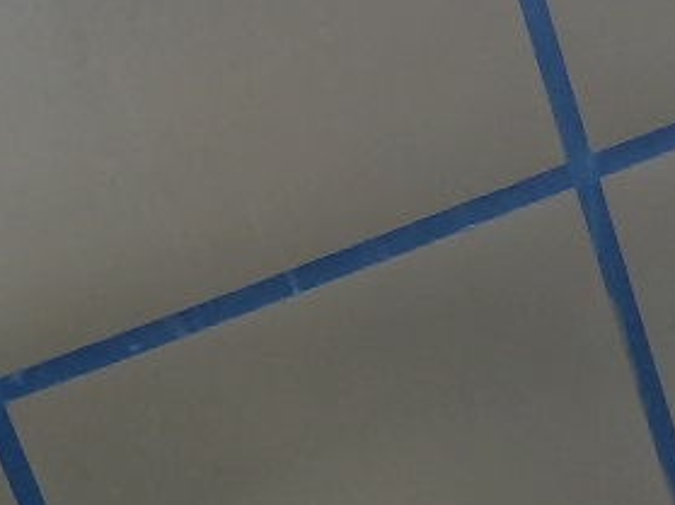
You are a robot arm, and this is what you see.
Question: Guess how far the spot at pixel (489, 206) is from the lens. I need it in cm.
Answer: 42.8 centimeters

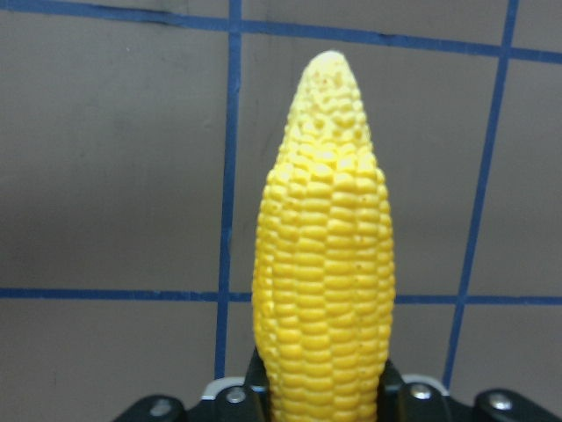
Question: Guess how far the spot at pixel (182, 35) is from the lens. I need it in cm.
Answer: 32.6 centimeters

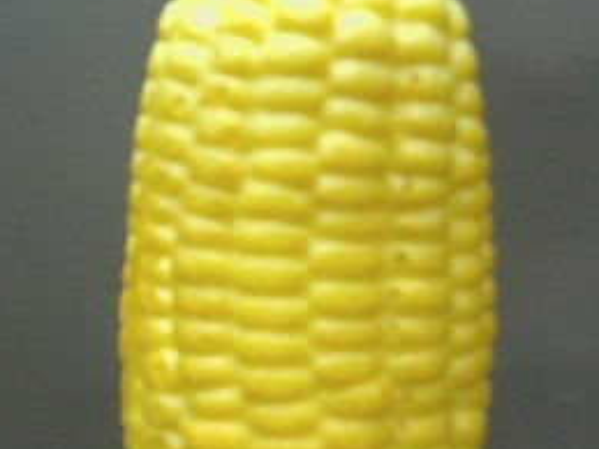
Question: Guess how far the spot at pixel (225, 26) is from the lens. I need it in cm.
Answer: 11.0 centimeters

